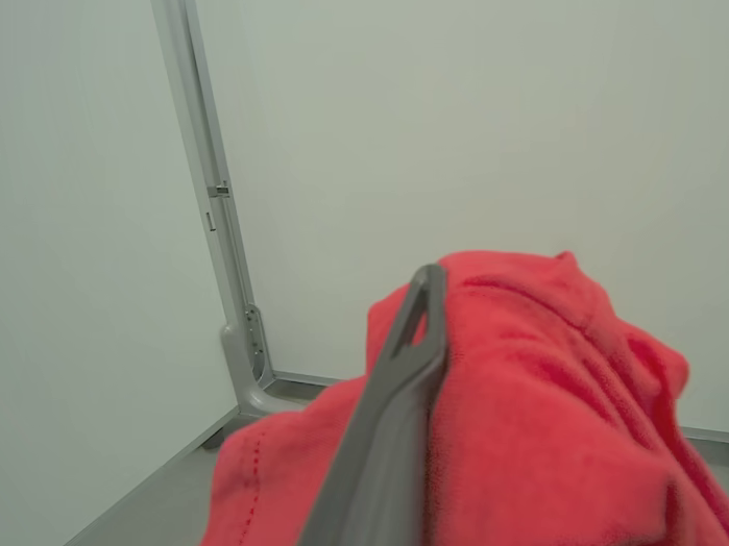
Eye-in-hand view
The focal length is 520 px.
1. which is deeper point [296, 26] or point [576, 59]
Point [296, 26].
2. which is deeper point [246, 29] or point [10, 369]
Point [246, 29].
3. which is deeper point [681, 169] or point [248, 286]
Point [248, 286].
4. Q: distance between point [576, 59] and point [681, 169]? (Unit: centimetres) No need to be exact.
22 cm.
5. Can you tell how far point [480, 63] is from the camera? (Unit: centimetres) No need to be exact.
74 cm.
